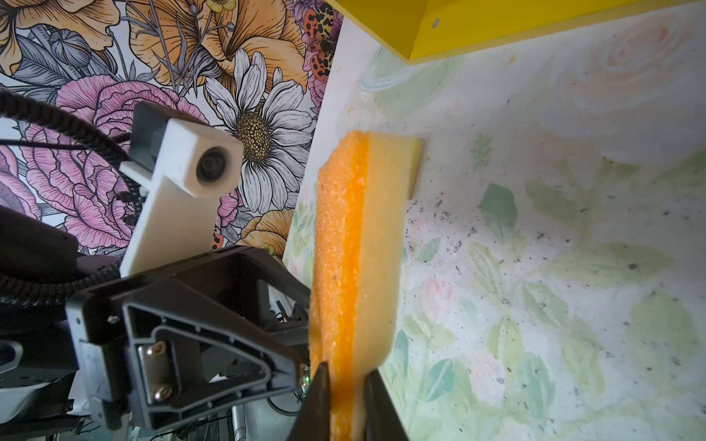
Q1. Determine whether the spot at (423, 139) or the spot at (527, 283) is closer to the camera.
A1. the spot at (527, 283)

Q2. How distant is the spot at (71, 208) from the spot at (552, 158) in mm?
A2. roughly 757 mm

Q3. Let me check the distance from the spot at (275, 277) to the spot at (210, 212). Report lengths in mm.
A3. roughly 57 mm

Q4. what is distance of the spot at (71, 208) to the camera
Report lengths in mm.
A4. roughly 481 mm

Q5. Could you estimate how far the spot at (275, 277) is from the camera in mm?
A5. roughly 155 mm

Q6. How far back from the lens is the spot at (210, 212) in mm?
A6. roughly 157 mm

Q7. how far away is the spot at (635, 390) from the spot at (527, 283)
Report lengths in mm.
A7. roughly 78 mm

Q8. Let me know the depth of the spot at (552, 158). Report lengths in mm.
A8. roughly 198 mm

